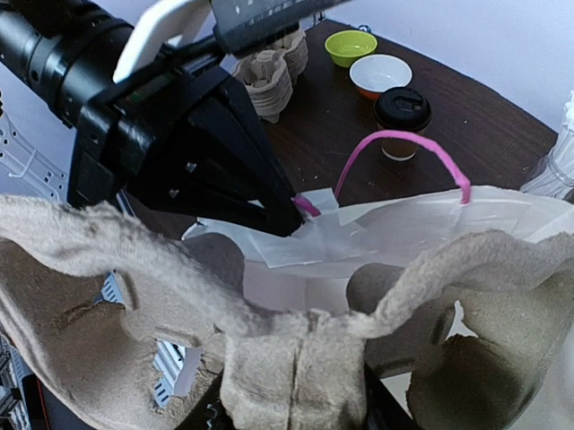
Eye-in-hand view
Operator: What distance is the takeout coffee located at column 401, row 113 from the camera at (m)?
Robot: 0.396 m
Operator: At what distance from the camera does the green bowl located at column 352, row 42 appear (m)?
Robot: 0.612 m
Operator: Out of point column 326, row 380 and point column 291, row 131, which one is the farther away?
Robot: point column 291, row 131
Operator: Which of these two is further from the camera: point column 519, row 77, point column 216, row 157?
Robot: point column 519, row 77
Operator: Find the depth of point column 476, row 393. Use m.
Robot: 0.087 m
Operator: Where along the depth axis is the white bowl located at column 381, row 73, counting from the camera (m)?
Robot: 0.542 m
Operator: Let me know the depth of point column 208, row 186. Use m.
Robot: 0.147 m
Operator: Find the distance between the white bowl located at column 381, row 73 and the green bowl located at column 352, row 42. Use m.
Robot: 0.140 m
